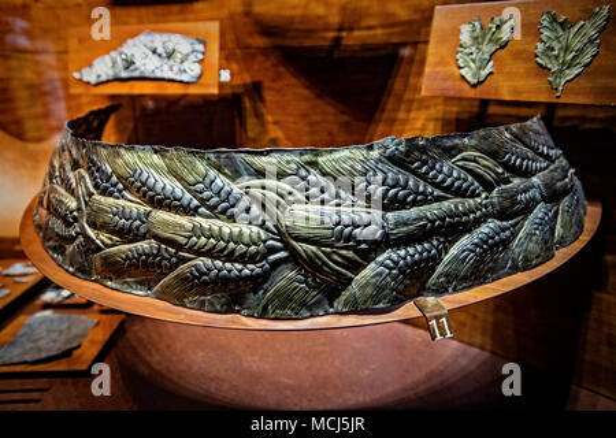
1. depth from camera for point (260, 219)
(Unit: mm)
320 millimeters
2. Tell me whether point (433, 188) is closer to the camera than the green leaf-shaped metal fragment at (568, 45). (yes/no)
yes
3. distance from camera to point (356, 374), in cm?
49.7 centimeters
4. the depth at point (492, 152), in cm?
36.4 centimeters
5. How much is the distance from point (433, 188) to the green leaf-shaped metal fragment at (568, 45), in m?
0.188 meters
